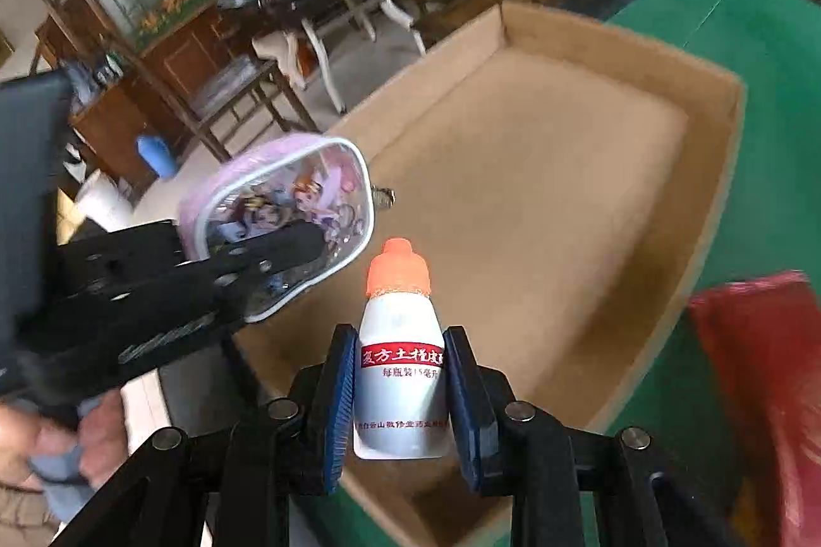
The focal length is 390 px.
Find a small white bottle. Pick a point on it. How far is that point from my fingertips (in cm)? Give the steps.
Where the fingertips would meet: pixel (398, 342), depth ≈ 12.9 cm
Small white bottle: pixel (401, 374), depth ≈ 9.8 cm
Forward = object depth − fingertip depth = 9.8 − 12.9 = -3.1 cm
Right of the fingertips ≈ 0.1 cm
Down from the fingertips ≈ 0.0 cm
Straight-line distance = √(forward² + right² + down²) = √((-3.1)² + 0.1² + 0.0²) = 3.1 cm
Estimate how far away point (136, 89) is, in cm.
191.6
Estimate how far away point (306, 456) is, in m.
0.07
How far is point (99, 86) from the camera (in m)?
1.77
